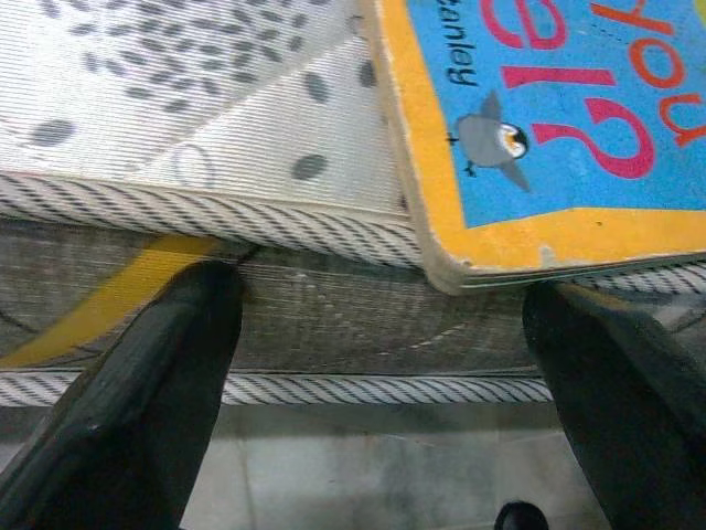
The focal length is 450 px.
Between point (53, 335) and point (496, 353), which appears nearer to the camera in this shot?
point (53, 335)

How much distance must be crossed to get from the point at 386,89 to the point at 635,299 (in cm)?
7.7

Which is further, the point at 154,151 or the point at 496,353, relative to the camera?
the point at 496,353

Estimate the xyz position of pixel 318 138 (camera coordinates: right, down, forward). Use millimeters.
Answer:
(-9, -27, 96)

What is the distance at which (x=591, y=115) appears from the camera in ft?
0.343

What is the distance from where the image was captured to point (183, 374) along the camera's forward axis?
69 millimetres

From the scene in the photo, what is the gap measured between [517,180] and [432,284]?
0.091 ft

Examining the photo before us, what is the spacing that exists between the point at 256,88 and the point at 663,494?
0.329ft

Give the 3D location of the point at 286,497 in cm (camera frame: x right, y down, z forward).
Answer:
(-7.7, 24.5, 47.1)

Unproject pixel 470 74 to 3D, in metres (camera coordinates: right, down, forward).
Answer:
(0.024, -0.042, 0.099)

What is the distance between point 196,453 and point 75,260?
46mm

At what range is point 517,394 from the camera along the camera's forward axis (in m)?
0.139

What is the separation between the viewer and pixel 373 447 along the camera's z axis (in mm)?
502

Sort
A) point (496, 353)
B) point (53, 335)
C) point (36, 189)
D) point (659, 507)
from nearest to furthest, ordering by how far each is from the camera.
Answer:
point (659, 507), point (36, 189), point (53, 335), point (496, 353)

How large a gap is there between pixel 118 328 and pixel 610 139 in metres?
0.122

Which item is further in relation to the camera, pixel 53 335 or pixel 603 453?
pixel 53 335

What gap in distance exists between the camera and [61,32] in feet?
0.297

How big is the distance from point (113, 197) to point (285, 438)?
450mm

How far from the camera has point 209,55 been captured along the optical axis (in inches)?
3.82

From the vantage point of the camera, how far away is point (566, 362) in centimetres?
8.2

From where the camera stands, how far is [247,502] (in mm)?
463

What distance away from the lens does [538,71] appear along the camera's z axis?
0.343ft

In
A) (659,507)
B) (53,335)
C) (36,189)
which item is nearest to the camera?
(659,507)
